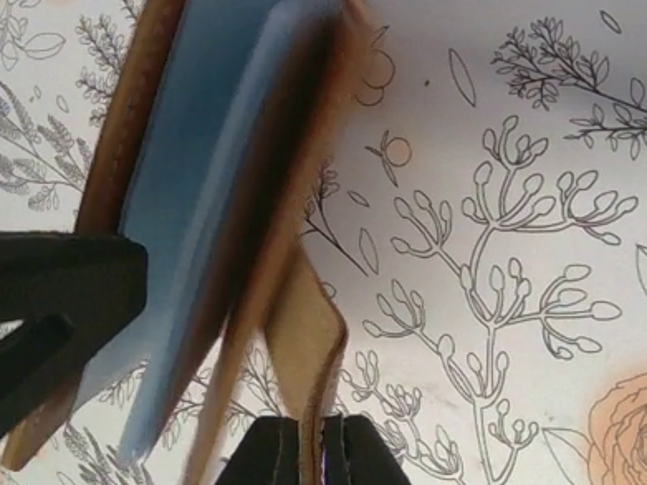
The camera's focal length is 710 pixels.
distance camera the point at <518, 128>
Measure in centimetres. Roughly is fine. 15 cm.
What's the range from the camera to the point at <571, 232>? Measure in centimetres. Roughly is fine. 15 cm.
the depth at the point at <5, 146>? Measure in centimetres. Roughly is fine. 25 cm.
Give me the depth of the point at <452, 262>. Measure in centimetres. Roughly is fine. 17 cm.
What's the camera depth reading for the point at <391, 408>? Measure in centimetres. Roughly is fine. 18 cm.
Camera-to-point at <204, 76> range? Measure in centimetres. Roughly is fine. 10 cm.
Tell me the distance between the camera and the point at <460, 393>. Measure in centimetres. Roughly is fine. 17 cm.
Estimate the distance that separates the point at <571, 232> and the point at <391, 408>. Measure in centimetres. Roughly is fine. 6 cm.
